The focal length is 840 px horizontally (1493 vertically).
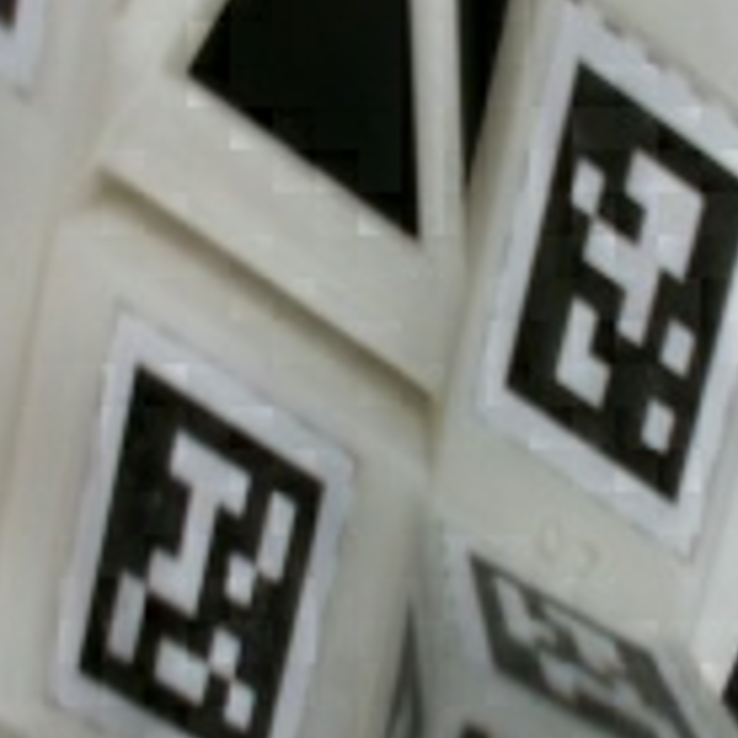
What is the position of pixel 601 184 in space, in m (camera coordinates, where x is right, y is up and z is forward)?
(0.024, 0.011, 0.085)

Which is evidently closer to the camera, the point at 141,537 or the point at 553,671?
the point at 553,671

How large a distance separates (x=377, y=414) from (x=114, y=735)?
0.03 metres

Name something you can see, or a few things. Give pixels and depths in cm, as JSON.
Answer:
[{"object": "large tag", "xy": [639, 237], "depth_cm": 8.6}]

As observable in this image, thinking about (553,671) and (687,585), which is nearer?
(553,671)

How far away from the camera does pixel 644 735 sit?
0.215ft

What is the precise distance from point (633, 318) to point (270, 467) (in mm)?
39

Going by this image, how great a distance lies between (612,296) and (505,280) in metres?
0.01

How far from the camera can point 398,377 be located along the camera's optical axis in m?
0.10

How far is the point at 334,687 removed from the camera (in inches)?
3.60

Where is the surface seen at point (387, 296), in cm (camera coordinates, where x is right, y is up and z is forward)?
(0.2, 0.5, 9.5)

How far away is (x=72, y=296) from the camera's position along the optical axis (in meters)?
0.09

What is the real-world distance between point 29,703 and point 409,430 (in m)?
0.04

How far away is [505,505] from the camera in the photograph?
8.9 centimetres

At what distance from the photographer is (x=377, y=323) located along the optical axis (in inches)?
3.73

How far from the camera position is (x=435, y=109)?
92 millimetres

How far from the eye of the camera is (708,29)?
3.30 inches
